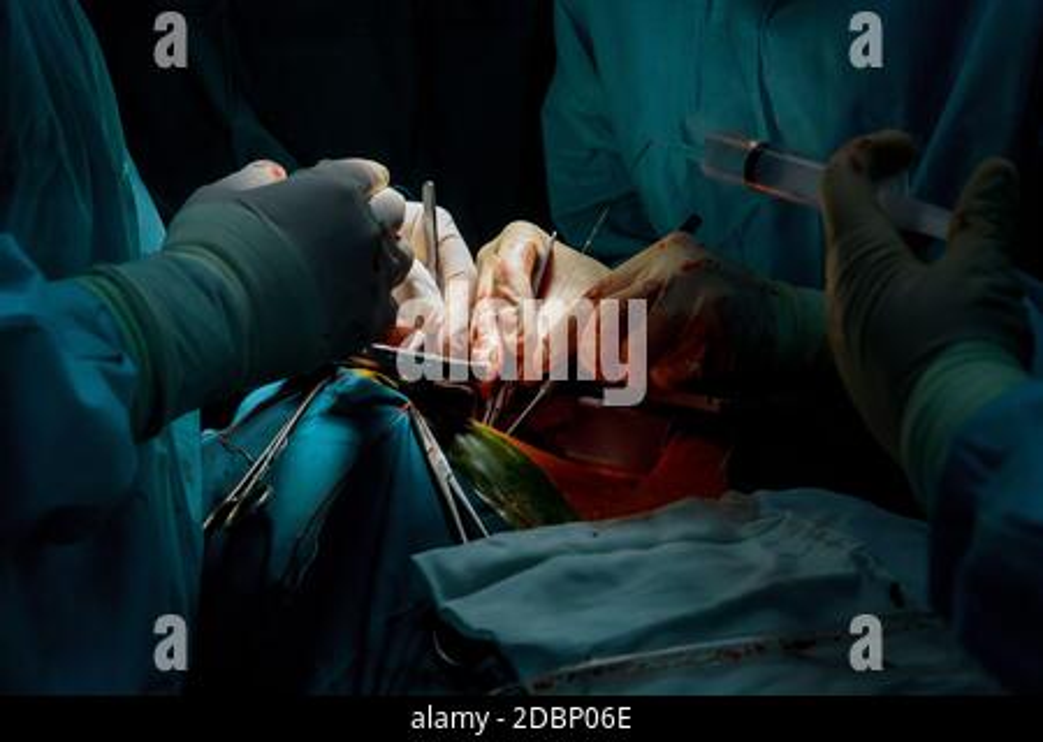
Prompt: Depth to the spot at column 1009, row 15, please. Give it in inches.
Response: ~50.9 in

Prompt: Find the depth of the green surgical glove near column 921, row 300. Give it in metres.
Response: ~1.079 m

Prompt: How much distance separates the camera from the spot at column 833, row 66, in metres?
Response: ~1.447 m

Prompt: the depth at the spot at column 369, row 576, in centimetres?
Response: ~129.8 cm

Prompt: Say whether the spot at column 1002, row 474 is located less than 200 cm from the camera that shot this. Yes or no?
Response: Yes

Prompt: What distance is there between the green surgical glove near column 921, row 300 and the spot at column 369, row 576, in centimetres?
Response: ~48.7 cm

